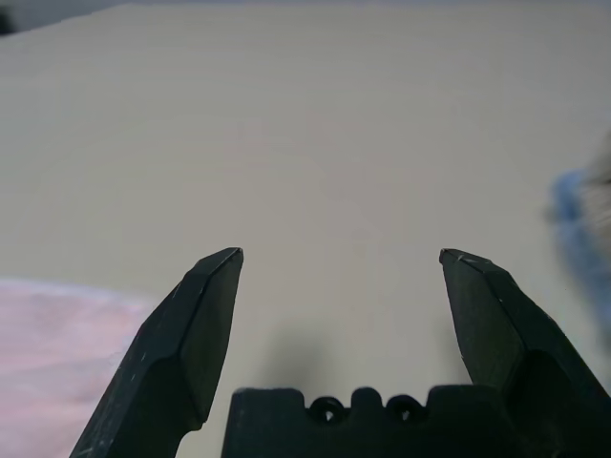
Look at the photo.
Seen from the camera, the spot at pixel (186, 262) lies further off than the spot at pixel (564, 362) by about 13.9 cm.
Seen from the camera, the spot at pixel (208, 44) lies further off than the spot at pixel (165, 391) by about 55.5 cm.
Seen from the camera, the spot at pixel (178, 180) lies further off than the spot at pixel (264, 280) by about 8.5 cm.
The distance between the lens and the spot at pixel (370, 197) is 25.0 cm.
